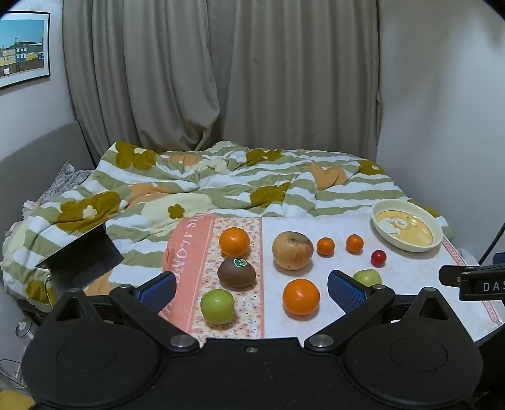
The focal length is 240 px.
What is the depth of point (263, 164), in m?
1.278
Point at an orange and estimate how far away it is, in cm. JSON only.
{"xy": [300, 295], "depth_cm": 32.6}
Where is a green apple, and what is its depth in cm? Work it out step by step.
Location: (218, 302)
Edges: (200, 308), (234, 305)
Apparent span = sqrt((234 - 200)^2 + (308 - 305)^2) = 34 px
Real span: about 4.8 cm
Depth = focal length * real span / apparent span = 240 * 4.8 / 34 = 33.9 cm
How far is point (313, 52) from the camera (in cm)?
120.1
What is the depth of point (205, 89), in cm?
125.1
